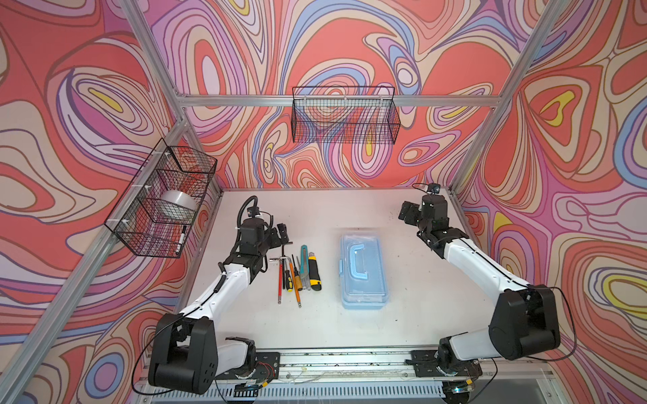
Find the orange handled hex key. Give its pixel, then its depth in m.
(289, 262), 0.971 m
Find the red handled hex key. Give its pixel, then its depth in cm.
(280, 271), 94.1 cm
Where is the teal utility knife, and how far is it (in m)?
(304, 255), 0.984 m
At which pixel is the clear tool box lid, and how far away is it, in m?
(362, 271), 0.815 m
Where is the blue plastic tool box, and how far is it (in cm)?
(363, 275), 81.1 cm
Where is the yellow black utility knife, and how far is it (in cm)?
(314, 279), 91.7 cm
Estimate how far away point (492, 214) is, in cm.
99.7
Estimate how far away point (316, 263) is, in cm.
97.1
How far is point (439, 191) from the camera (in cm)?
75.7
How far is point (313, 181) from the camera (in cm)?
125.1
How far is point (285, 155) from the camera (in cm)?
113.8
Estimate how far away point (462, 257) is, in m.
0.565
